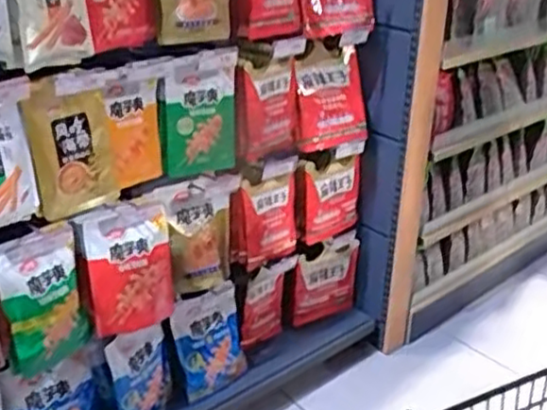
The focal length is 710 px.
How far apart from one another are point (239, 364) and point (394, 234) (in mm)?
568

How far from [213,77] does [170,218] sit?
0.349m

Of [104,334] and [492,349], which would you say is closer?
[104,334]

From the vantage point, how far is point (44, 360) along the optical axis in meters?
1.442

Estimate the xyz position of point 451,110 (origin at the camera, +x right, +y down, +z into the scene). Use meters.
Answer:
(0.521, -0.279, 2.047)

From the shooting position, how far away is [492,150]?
2.234 metres

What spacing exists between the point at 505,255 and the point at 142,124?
159.5 centimetres

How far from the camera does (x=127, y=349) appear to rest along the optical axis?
1616 millimetres

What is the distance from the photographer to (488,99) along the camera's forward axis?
2152 mm

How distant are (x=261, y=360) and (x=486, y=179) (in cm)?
90.4

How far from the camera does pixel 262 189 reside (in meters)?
1.760

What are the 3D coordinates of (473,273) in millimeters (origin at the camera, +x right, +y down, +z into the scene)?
(678, 232, 2359)

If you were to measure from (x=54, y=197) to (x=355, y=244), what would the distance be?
0.927 m

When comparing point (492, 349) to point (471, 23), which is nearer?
point (471, 23)

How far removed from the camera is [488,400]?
34.45 inches

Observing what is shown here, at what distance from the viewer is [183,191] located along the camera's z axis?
1.660m

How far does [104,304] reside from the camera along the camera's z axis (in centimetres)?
151.9

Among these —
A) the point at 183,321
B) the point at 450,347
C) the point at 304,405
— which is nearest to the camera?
the point at 183,321

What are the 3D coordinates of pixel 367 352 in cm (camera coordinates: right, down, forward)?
(28.3, 44.8, 212.5)

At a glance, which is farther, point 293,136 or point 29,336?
point 293,136

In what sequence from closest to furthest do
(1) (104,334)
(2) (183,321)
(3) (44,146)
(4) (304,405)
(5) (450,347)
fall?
1. (3) (44,146)
2. (1) (104,334)
3. (2) (183,321)
4. (4) (304,405)
5. (5) (450,347)

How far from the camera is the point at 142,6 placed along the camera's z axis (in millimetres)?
1444

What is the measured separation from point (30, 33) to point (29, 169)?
0.258 meters
